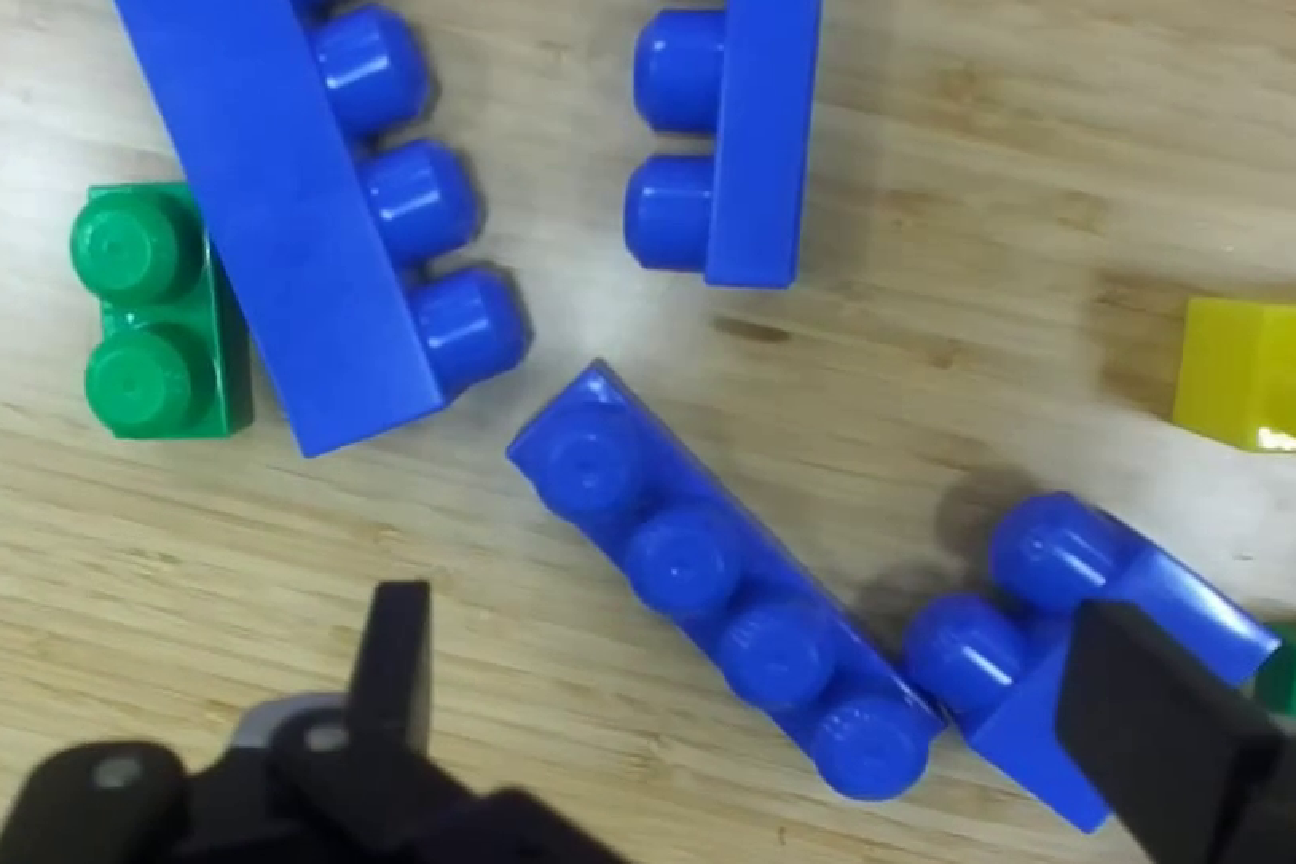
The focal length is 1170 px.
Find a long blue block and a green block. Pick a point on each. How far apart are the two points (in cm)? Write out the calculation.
Long blue block: at (726, 59), depth ~ 24.9 cm
Green block: at (166, 370), depth ~ 27.0 cm
Difference in the image plane ~ 14.1 cm
Depth difference = 27.0 - 24.9 = 2.1 cm
Total distance = sqrt(difference in the image plane**2 + depth difference**2) = sqrt(14.1**2 + 2.1**2) = 14.3 cm
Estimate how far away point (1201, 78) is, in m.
0.267
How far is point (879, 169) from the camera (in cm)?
27.9
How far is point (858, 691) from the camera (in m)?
0.279
